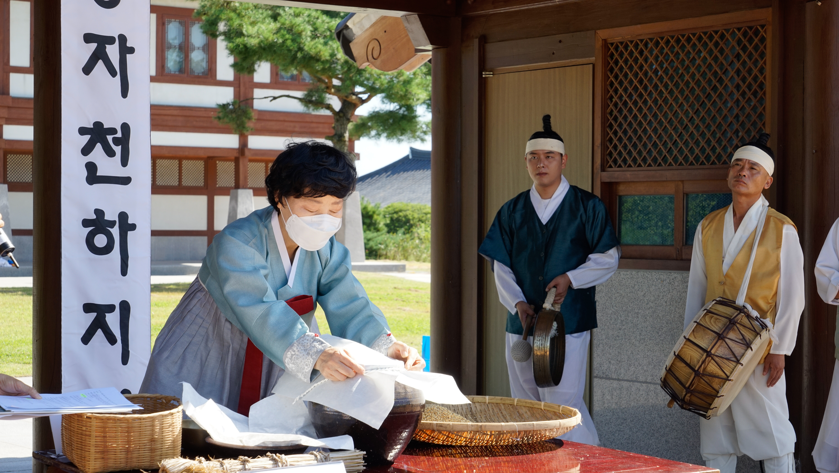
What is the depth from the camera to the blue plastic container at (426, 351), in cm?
602.7
